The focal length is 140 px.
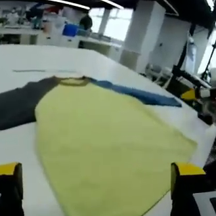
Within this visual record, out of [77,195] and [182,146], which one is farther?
[182,146]

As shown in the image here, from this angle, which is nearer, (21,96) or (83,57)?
(21,96)

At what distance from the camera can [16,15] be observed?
361.7cm

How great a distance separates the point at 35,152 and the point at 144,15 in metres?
4.48

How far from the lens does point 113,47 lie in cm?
290.5

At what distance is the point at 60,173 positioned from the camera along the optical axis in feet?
0.57

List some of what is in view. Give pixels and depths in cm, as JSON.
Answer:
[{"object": "thin strip", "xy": [37, 71], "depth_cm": 46.7}, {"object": "blue sleeve", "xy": [143, 94], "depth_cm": 53.8}]

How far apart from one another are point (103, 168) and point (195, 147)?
285 millimetres

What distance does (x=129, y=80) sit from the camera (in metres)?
0.68

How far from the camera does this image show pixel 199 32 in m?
3.08

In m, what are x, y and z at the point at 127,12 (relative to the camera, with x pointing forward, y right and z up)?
(4.254, 0.809, 3.504)

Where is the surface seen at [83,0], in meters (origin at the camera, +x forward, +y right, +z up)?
(4.707, -0.948, 4.687)

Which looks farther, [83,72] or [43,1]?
[43,1]

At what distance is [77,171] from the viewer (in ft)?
0.61

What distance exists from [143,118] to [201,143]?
213mm

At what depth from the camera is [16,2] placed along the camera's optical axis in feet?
11.07

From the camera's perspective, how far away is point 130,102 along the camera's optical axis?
0.45 m

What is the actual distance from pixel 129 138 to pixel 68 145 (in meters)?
0.13
